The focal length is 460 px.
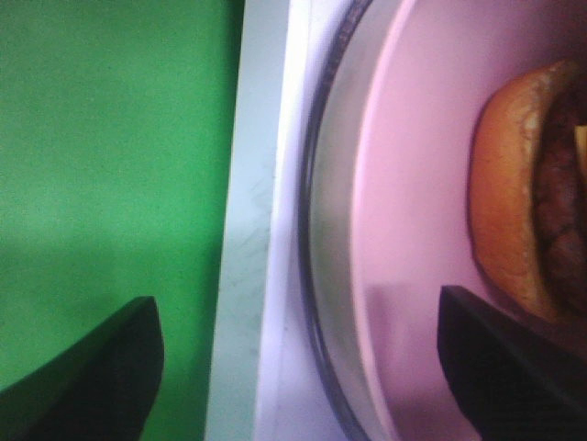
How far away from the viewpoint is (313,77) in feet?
0.447

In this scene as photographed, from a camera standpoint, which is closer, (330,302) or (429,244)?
(330,302)

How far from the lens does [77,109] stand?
146 mm

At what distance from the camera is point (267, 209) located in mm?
133

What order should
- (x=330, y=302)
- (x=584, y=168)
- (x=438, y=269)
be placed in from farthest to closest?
1. (x=438, y=269)
2. (x=584, y=168)
3. (x=330, y=302)

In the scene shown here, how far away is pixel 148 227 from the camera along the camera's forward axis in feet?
0.528

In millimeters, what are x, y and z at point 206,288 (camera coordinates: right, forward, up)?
(-33, 175, -32)

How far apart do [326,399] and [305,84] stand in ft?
0.323

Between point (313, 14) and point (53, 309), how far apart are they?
12.0 cm

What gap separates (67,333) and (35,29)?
0.306 ft

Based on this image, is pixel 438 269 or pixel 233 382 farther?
pixel 438 269

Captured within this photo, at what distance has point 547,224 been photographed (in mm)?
156

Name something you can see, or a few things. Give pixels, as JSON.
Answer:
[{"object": "glass turntable", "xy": [326, 277]}]

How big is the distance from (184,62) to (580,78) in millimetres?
147

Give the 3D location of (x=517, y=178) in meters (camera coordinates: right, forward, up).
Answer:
(0.078, 0.161, 0.009)

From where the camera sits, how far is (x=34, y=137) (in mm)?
139

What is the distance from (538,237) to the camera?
0.160 m

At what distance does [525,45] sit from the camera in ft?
0.599
